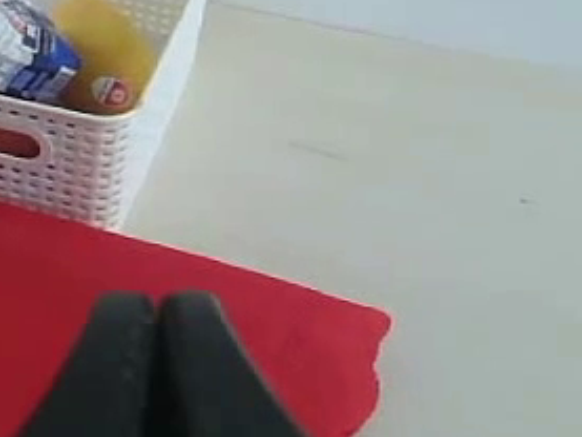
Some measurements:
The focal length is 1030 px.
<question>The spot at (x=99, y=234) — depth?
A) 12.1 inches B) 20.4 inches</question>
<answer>B</answer>
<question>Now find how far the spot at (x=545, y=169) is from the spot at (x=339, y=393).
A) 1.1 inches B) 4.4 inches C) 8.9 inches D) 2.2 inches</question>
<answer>C</answer>
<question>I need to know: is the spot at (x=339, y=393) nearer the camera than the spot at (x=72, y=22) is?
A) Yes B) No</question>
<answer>A</answer>
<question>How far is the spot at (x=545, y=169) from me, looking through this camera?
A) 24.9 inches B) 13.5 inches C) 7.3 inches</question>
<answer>A</answer>
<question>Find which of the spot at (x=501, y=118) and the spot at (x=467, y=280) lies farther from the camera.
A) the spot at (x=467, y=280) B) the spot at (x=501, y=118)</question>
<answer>B</answer>
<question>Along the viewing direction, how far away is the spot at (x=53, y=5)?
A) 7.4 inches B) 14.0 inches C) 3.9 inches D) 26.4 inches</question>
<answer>D</answer>
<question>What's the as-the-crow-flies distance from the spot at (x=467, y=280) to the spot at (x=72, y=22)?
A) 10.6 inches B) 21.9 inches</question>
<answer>A</answer>
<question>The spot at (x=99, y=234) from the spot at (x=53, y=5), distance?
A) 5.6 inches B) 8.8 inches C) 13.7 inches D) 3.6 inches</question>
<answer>B</answer>
